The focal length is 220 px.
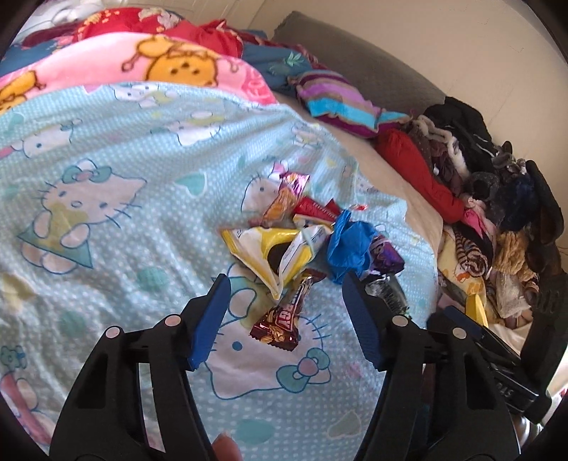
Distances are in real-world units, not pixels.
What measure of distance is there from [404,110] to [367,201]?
4.302ft

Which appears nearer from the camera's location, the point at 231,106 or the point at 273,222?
the point at 273,222

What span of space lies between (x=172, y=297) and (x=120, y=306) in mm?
39

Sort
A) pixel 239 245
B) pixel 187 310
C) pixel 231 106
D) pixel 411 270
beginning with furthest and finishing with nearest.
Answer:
1. pixel 231 106
2. pixel 411 270
3. pixel 239 245
4. pixel 187 310

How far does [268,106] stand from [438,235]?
0.633 metres

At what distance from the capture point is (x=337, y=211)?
0.278 m

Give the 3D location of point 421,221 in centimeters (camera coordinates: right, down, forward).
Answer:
(40.0, -1.4, 54.2)

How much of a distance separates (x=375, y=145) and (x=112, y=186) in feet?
3.106

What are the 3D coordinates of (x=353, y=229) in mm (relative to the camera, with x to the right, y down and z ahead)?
(65, 3, 198)

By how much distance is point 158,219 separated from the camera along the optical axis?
0.509ft

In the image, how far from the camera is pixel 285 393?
11.4cm

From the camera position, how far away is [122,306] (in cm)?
10.6

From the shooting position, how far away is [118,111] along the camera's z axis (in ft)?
0.676

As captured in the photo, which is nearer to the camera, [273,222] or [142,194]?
[142,194]

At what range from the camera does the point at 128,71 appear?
9.31 inches

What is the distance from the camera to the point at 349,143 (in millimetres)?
655

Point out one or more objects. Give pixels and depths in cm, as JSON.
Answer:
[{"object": "blue blanket", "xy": [107, 220], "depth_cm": 12.9}]

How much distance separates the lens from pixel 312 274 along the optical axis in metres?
0.180
